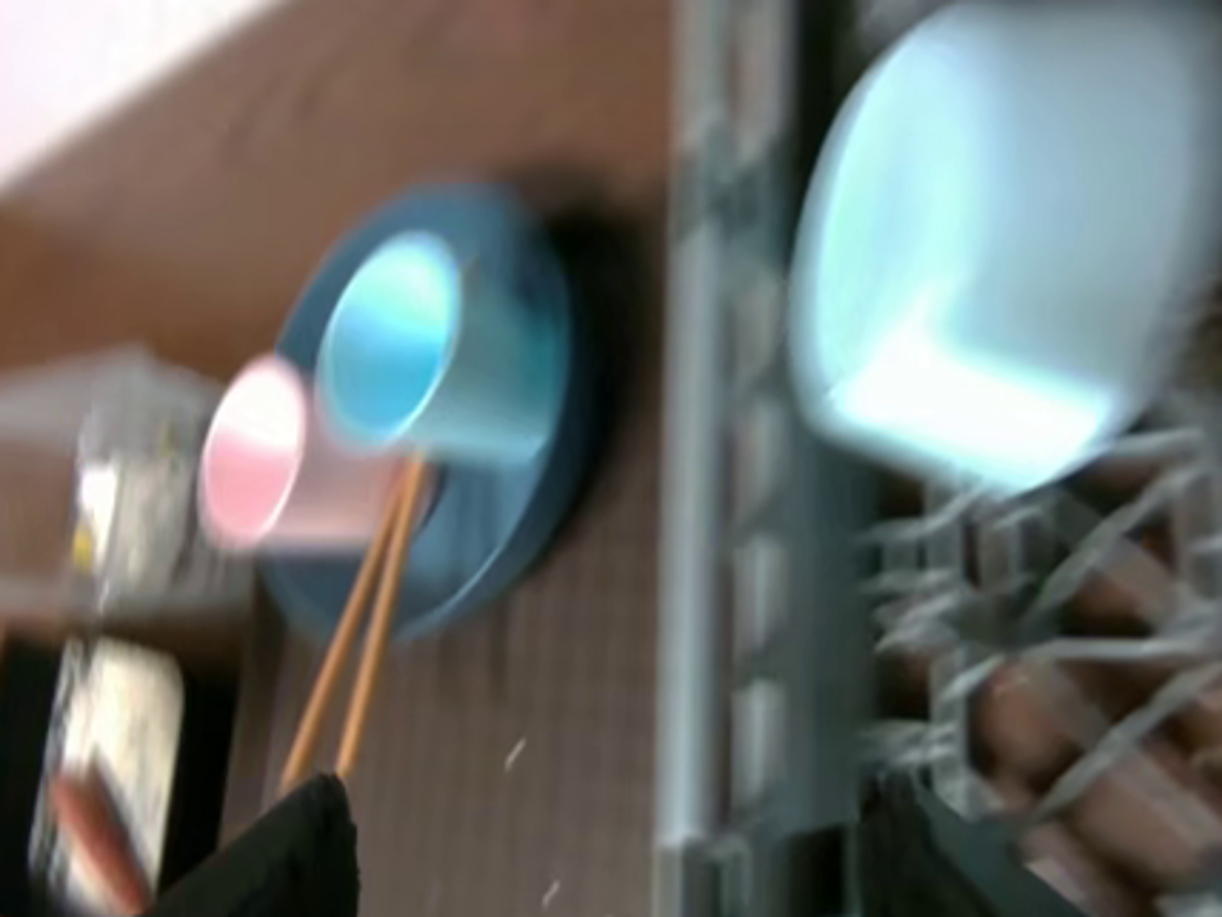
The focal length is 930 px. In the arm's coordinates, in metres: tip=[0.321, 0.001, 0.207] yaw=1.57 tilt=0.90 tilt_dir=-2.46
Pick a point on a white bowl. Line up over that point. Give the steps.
White bowl: pixel (1029, 184)
Where the gripper would land: (1064, 771)
Gap right in the image ≈ 0.029 m (as if seen from straight overhead; perspective puts the point's pixel left of the landing spot)
Gap up in the image ≈ 0.114 m
Image right, in the arm's axes = (cos(yaw), sin(yaw)) = (cos(1.57), sin(1.57)) = (0.001, 1.000)
Image up, in the arm's axes = (-sin(yaw), cos(yaw)) = (-1.000, 0.001)
Move = gap right * image right + gap up * image up = 0.029 * (0.001, 1.000) + 0.114 * (-1.000, 0.001) = (-0.114, 0.029) m
Goal = tip + move = (0.321, 0.001) + (-0.114, 0.029) = (0.207, 0.030) m
Distance to move = sqrt((-0.114)^2 + 0.029^2) = 0.118 m
Lined up before the move (within 0.02 m)? 0.118 >= 0.02, so no
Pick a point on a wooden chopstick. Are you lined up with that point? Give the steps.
Wooden chopstick: pixel (401, 518)
Where the gripper would land: (1064, 771)
Gap right in the image ≈ -0.236 m
Gap up in the image ≈ 0.095 m
Image right, in the arm's axes = (cos(yaw), sin(yaw)) = (cos(1.57), sin(1.57)) = (0.001, 1.000)
Image up, in the arm's axes = (-sin(yaw), cos(yaw)) = (-1.000, 0.001)
Move = gap right * image right + gap up * image up = -0.236 * (0.001, 1.000) + 0.095 * (-1.000, 0.001) = (-0.095, -0.236) m
Goal = tip + move = (0.321, 0.001) + (-0.095, -0.236) = (0.226, -0.235) m
Distance to move = sqrt((-0.095)^2 + (-0.236)^2) = 0.254 m
Lined up (within 0.02 m)? 0.254 >= 0.02, so no
